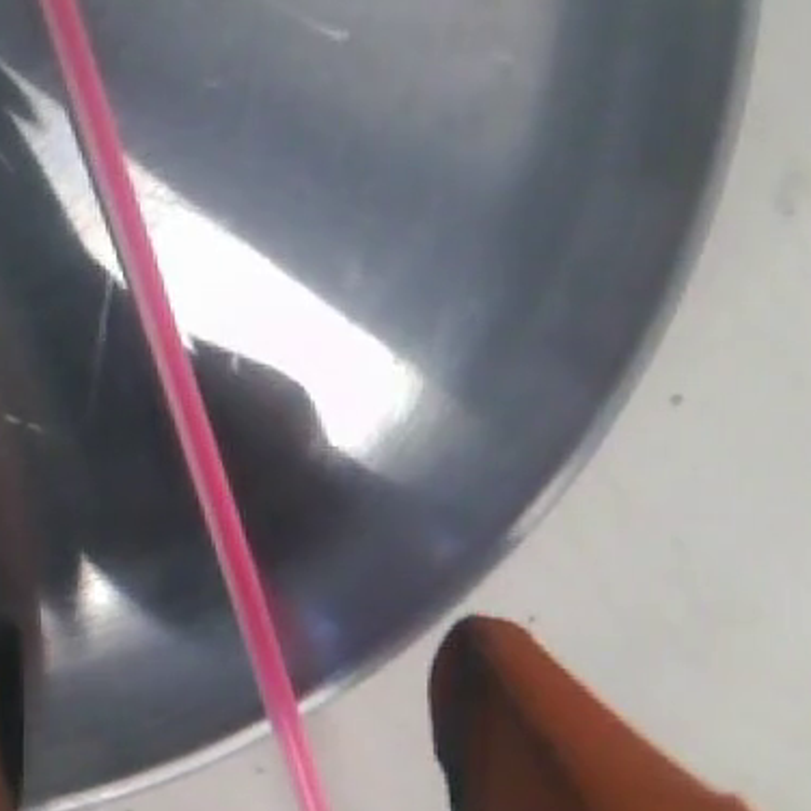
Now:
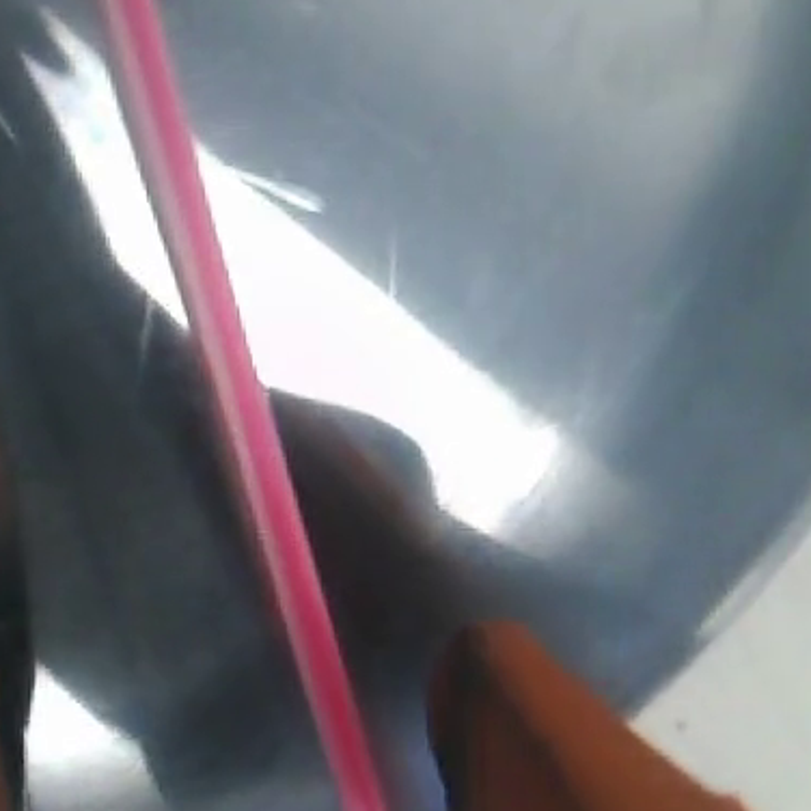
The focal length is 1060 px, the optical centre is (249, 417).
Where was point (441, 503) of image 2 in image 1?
[329, 441]
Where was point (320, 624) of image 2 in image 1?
[242, 530]
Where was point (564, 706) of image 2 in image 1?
on the gripper
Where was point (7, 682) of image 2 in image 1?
on the gripper
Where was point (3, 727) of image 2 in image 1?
on the gripper
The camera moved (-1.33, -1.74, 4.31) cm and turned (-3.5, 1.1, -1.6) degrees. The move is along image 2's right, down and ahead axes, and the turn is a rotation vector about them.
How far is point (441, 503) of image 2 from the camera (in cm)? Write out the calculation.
Match in image 1: (329, 441)
Lens distortion: small
Without the rotation = (329, 441) rotated by (3.5, -1.1, 1.6) degrees = (309, 378)
Disparity in x = 309 - 441 = -132 px
Pixels from centre = 309 - 249 = 60 px
Depth = (focal length · move right - pixels from centre · move ahead) / disparity = (1060 · (-1.33) - 60 · 4.31) / (-132) = (-1409.8 - 258.6) / (-132) = -1668.4 / (-132) = 12.6 cm
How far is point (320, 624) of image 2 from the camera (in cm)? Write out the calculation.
Match in image 1: (242, 530)
Lens distortion: small
Without the rotation = (242, 530) rotated by (3.5, -1.1, 1.6) degrees = (219, 464)
Disparity in y = 464 - 624 = -160 px
Pixels from centre = 464 - 417 = 47 px
Depth = (focal length · move down - pixels from centre · move ahead) / disparity = (1060 · (-1.74) - 47 · 4.31) / (-160) = (-1844.4 - 202.57) / (-160) = -2046.97 / (-160) = 12.8 cm
